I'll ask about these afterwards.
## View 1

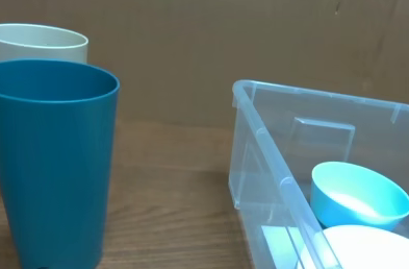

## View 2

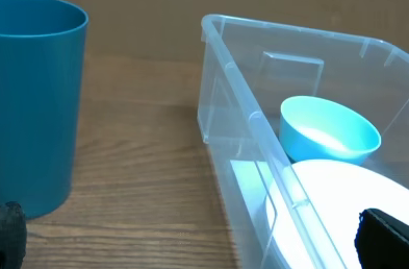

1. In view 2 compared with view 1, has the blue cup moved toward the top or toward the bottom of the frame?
toward the top
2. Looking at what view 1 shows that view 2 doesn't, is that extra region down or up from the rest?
up
